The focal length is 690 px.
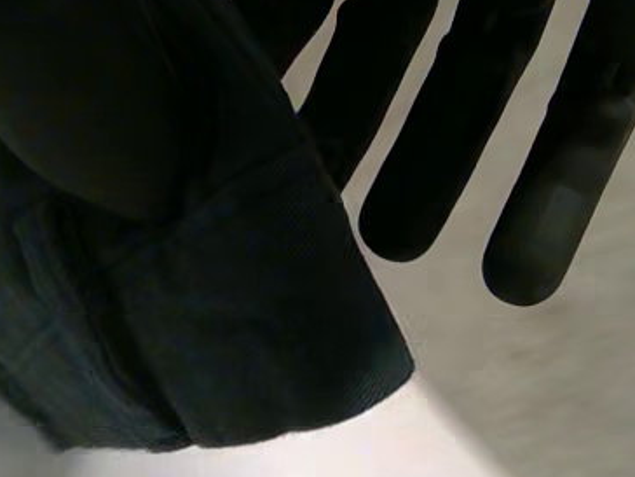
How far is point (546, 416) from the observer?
2.356 ft

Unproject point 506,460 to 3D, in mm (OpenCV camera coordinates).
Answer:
(207, 242, 738)

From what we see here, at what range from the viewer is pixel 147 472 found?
373 millimetres

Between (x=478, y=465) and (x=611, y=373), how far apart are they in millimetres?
166

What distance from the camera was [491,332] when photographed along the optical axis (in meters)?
0.727

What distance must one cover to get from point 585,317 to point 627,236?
0.089 metres

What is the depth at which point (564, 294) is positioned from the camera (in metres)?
0.696

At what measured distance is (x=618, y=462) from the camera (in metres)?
0.698

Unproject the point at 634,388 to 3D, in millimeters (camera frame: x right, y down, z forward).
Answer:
(318, 151, 684)

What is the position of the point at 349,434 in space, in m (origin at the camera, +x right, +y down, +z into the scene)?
(0.026, 0.161, 0.556)

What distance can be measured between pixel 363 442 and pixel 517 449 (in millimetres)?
252

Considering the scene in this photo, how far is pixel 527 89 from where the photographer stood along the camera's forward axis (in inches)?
26.96

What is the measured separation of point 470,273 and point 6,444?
0.513m

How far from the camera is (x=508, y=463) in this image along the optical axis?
29.05 inches

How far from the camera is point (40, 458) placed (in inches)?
13.06

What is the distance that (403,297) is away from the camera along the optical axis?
755 millimetres
